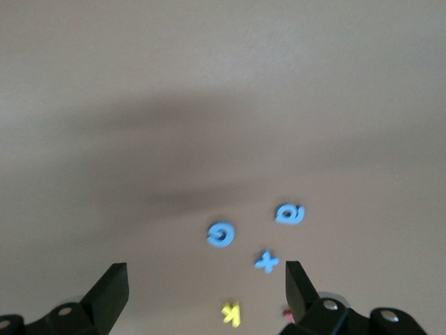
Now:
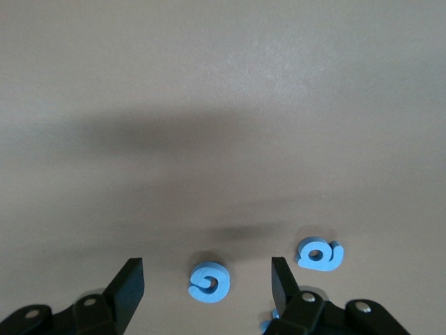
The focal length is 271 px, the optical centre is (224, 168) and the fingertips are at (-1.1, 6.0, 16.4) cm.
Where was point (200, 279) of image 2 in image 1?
[214, 232]
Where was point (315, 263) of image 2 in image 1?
[286, 219]
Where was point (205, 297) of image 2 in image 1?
[218, 243]
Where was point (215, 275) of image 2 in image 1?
[224, 229]
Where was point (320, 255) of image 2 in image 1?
[290, 214]
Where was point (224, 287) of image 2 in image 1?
[230, 236]
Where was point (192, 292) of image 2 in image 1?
[209, 241]
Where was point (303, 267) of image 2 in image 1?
[278, 223]
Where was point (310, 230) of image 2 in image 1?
[282, 197]
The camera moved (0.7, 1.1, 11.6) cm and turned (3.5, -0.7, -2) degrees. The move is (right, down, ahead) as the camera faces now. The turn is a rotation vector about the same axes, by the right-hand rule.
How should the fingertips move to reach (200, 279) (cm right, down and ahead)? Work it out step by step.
In image 1: (214, 232)
Lens distortion: small
Corrected for the turn = (214, 232) rotated by (-3.5, 0.7, 2) degrees = (215, 249)
Disparity in y = 249 - 279 = -30 px
Pixels from centre = 249 - 168 = 81 px
Depth = (focal length × move down - pixels from centre × move ahead) / disparity = (271 × 1.1 - 81 × 11.6) / (-30) = (298.1 - 939.6) / (-30) = -641.5 / (-30) = 21.4 cm
Right of the camera = (x - centre x) × depth / focal length = (200 - 224) × 21.4 / 271 = -1.9 cm
Down from the camera = (y - centre y) × depth / focal length = (279 - 168) × 21.4 / 271 = 8.8 cm
Offset = (right, down, depth) - fingertips = (-1.9, 8.8, 21.4) - (-1.1, 6.0, 16.4) = (-0.8, 2.8, 5.0) cm
Between the fingers? no
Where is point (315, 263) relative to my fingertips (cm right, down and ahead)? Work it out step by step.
In image 1: (286, 219)
Lens distortion: small
Corrected for the turn = (286, 219) rotated by (-3.5, 0.7, 2) degrees = (288, 239)
Disparity in x = 288 - 315 = -27 px
Pixels from centre = 288 - 224 = 64 px
Depth = (focal length × move right - pixels from centre × move ahead) / disparity = (271 × 0.7 - 64 × 11.6) / (-27) = (189.7 - 742.4) / (-27) = -552.7 / (-27) = 20.5 cm
Right of the camera = (x - centre x) × depth / focal length = (315 - 224) × 20.5 / 271 = 6.9 cm
Down from the camera = (y - centre y) × depth / focal length = (263 - 168) × 20.5 / 271 = 7.2 cm
Offset = (right, down, depth) - fingertips = (6.9, 7.2, 20.5) - (-1.1, 6.0, 16.4) = (8.0, 1.2, 4.1) cm
Between the fingers? no
